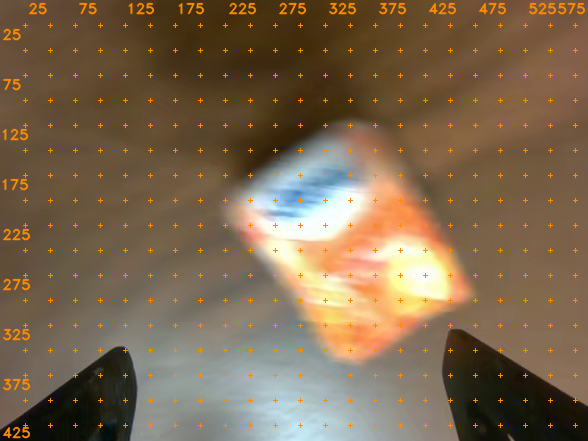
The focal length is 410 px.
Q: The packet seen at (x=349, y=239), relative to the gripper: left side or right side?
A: right
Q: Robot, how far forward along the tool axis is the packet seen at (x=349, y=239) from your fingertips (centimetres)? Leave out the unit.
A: 5.2
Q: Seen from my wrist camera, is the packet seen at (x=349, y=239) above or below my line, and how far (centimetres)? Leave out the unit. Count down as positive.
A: -0.9
